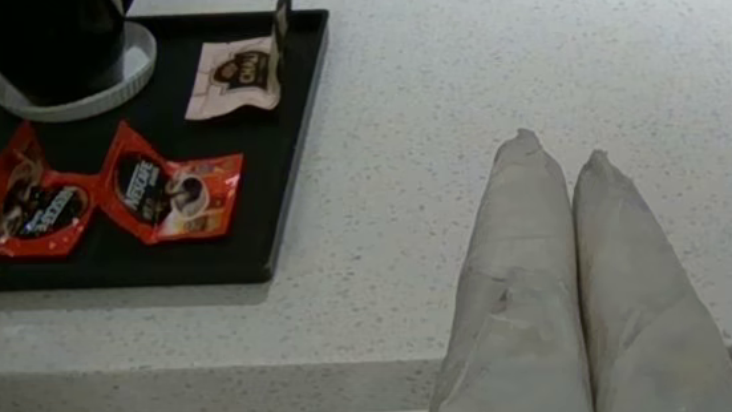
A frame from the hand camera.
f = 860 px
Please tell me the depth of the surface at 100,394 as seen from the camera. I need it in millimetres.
395 millimetres
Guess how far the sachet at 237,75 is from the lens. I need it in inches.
21.7 inches
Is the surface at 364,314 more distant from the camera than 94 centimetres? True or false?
False
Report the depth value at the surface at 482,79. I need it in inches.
20.9 inches
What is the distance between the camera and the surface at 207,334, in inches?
15.7 inches
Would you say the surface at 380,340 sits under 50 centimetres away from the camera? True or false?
True
